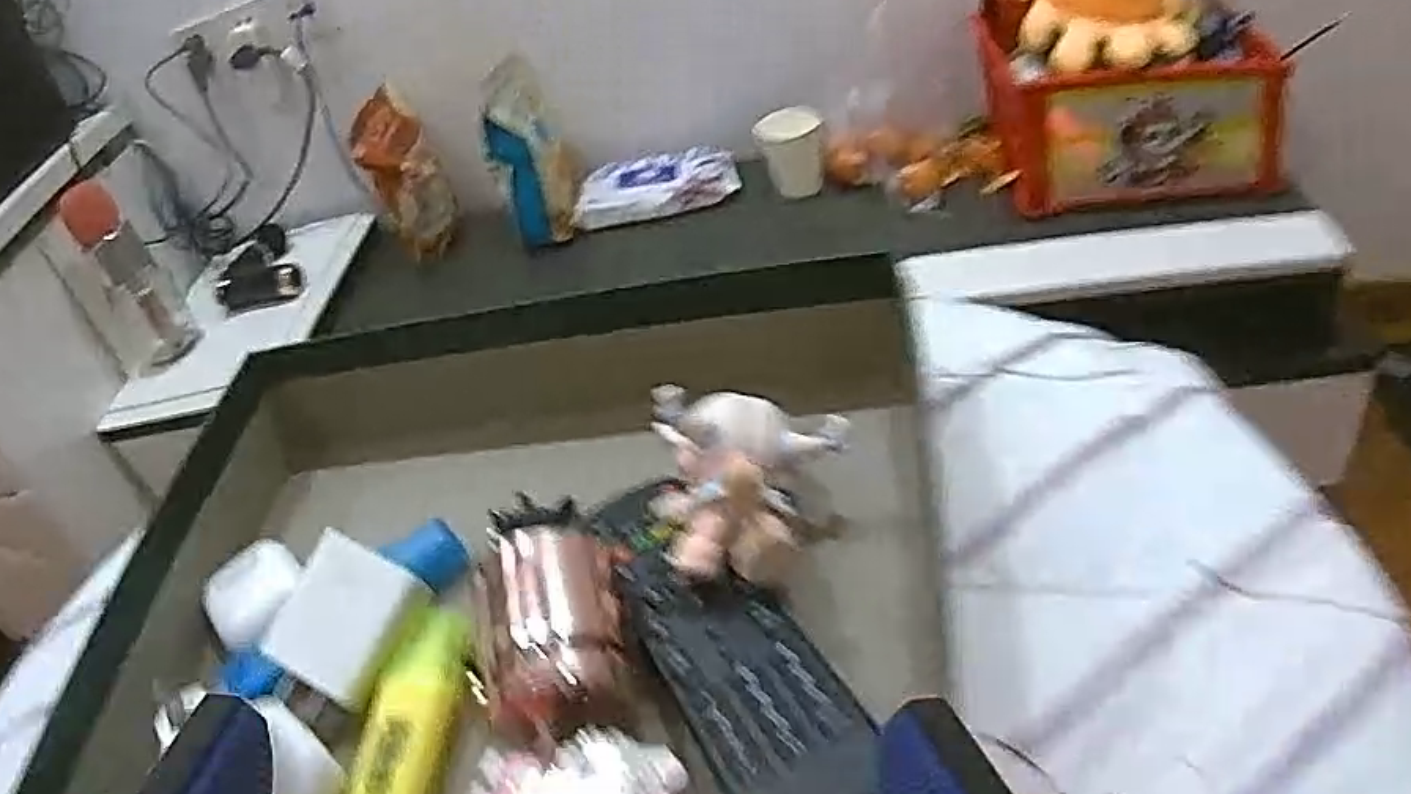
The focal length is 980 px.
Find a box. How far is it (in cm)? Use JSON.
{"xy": [1178, 131], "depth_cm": 81.9}
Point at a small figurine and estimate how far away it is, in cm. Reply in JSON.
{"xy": [714, 493], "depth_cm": 29.3}
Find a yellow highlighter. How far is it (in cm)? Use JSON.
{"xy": [416, 700], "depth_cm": 29.7}
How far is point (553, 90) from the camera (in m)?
1.16
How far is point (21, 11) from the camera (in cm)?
107.7
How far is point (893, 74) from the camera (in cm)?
99.4
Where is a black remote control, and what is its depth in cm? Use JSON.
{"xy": [775, 720], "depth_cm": 25.3}
